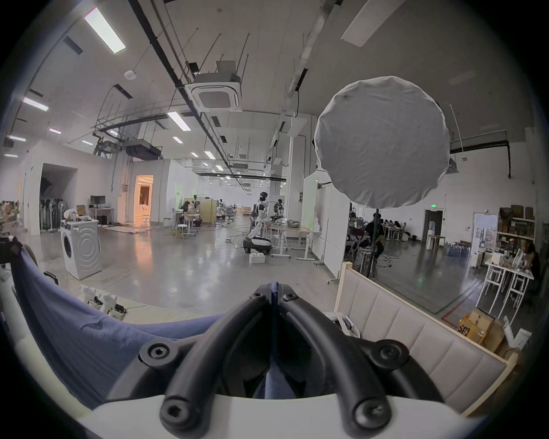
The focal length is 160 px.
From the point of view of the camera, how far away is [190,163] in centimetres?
662.4

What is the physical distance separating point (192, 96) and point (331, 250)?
4115 mm

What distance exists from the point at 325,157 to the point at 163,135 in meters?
7.864

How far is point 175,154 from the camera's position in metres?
6.226

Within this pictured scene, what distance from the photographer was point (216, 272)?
107.79 inches

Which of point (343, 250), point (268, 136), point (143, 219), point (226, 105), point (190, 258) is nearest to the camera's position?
point (343, 250)

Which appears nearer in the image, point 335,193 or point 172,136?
point 335,193

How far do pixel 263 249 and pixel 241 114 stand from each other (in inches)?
215.42

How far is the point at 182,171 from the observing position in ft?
21.211

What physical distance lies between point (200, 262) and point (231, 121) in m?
6.042

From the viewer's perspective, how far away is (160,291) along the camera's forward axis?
175.2 centimetres

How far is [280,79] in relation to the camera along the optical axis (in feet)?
12.094

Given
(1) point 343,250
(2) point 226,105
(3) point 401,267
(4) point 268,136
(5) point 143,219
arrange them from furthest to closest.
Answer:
1. (4) point 268,136
2. (5) point 143,219
3. (3) point 401,267
4. (2) point 226,105
5. (1) point 343,250

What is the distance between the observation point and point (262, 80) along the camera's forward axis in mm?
3762

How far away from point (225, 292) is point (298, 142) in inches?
225.39

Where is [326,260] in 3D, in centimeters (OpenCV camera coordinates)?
(109.9, 86.5, 325.9)

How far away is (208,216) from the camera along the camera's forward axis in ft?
21.812

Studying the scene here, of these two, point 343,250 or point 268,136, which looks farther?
point 268,136

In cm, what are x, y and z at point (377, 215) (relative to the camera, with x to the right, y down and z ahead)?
(86.8, -3.6, 119.4)

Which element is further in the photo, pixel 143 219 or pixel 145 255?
pixel 143 219

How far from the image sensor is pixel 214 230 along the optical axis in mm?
6397

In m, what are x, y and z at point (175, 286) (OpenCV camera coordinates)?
(-1.466, 0.985, 1.990)

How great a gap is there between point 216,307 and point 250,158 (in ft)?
22.383
